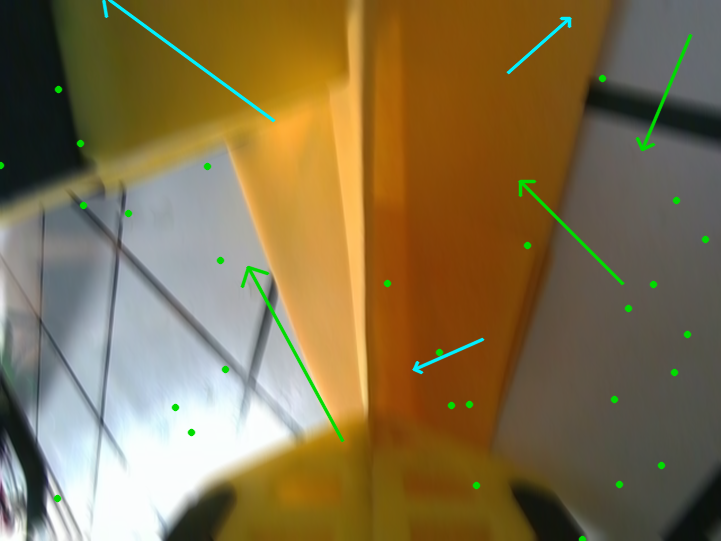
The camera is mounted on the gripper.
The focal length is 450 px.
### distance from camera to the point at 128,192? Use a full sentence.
Measured from the camera, the point at 128,192 is 17.8 centimetres away.

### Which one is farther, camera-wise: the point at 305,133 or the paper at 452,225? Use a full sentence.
Ranking the point at 305,133 and the paper at 452,225 by depth, the farther comes out as the point at 305,133.

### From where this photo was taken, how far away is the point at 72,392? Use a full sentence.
From the viewpoint of this photo, the point at 72,392 is 25.4 centimetres away.

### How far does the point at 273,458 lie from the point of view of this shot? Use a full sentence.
Seen from the camera, the point at 273,458 lies at a depth of 7.2 centimetres.

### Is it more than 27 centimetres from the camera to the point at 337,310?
no

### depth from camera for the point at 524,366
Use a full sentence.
From where the picture was taken, the point at 524,366 is about 8.1 centimetres away.

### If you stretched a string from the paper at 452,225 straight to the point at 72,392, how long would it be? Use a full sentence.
Measured in 3D, the distance from the paper at 452,225 to the point at 72,392 is 26.0 centimetres.

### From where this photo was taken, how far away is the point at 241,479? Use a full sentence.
The point at 241,479 appears at a camera distance of 6.6 centimetres.

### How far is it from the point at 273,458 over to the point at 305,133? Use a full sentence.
Taking depth into account, the point at 273,458 and the point at 305,133 are 7.3 centimetres apart.

